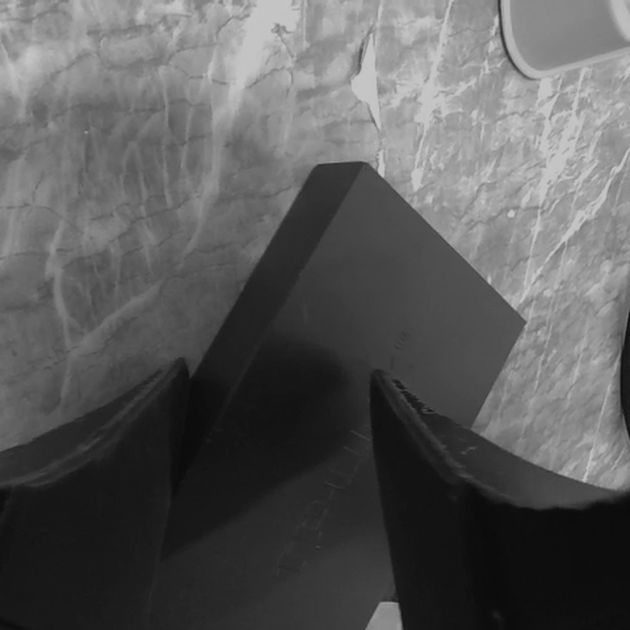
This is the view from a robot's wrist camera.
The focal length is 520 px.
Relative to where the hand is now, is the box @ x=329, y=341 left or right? right
